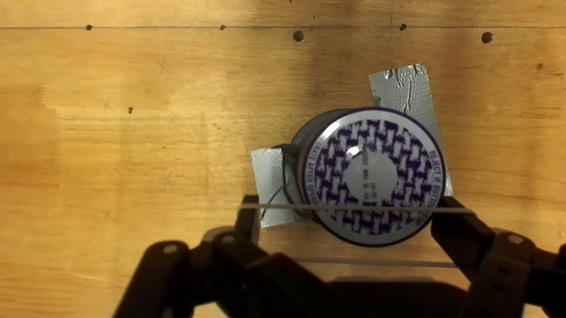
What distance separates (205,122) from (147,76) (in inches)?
2.75

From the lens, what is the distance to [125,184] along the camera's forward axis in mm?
305

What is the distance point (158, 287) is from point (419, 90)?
0.26 metres

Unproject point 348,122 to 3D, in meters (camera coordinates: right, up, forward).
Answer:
(0.029, 0.018, 0.147)

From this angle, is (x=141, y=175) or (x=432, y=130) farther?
(x=141, y=175)

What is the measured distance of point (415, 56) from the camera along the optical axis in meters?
0.28

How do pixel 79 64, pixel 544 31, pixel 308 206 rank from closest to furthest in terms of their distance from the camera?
pixel 308 206 < pixel 544 31 < pixel 79 64

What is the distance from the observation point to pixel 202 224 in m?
0.30

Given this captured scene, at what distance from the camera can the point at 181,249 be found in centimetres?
10.7

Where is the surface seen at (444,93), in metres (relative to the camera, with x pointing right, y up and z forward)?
(0.137, 0.057, 0.276)

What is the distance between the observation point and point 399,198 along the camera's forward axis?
14.7 centimetres

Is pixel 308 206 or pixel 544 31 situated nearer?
pixel 308 206

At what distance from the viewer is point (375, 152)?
0.15 m

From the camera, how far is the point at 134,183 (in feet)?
1.00

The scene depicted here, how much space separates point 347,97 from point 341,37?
2.09 inches

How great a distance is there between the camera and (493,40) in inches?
10.70

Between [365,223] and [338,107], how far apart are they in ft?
0.51

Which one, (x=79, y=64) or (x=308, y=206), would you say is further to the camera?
(x=79, y=64)

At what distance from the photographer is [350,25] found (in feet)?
0.93

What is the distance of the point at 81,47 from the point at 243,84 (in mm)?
159

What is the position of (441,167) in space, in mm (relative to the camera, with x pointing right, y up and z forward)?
(71, -3, 146)

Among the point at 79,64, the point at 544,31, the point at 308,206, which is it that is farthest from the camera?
the point at 79,64

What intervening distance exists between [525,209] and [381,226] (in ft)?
0.66
